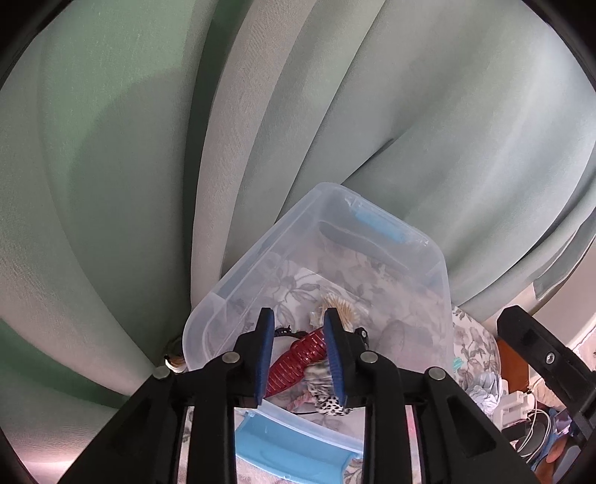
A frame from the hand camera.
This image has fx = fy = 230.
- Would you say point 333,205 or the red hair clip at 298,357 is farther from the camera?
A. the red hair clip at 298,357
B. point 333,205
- B
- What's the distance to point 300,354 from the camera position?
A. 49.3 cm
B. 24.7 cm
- B
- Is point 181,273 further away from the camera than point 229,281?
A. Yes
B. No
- A
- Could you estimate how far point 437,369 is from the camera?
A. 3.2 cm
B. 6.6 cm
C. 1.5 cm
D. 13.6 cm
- B
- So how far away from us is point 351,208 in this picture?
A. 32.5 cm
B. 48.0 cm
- A
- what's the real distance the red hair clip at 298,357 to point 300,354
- 0.4 cm.
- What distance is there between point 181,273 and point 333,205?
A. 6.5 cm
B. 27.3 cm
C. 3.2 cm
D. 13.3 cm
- B
